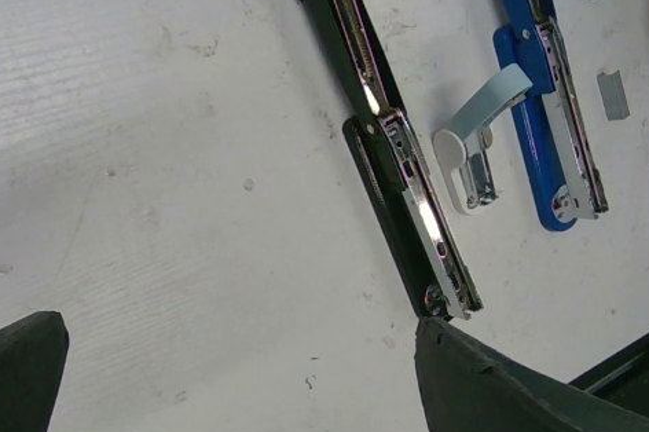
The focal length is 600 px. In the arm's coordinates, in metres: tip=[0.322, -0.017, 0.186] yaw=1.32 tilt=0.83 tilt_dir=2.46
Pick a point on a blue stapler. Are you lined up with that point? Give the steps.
Blue stapler: at (527, 41)
Spot straight below the gripper: (111, 242)
Error right in the picture ≈ 0.260 m
Error up in the picture ≈ 0.118 m
Picture right, in the arm's axes = (cos(yaw), sin(yaw)) = (cos(1.32), sin(1.32)) = (0.248, 0.969)
Picture up, in the arm's axes = (-sin(yaw), cos(yaw)) = (-0.969, 0.248)
Move = error right * picture right + error up * picture up = 0.260 * (0.248, 0.969) + 0.118 * (-0.969, 0.248) = (-0.050, 0.281) m
New position = tip + move = (0.322, -0.017) + (-0.050, 0.281) = (0.272, 0.264) m
Distance to move = sqrt((-0.050)^2 + 0.281^2) = 0.285 m
Lined up (within 0.02 m)? 0.285 >= 0.02, so no
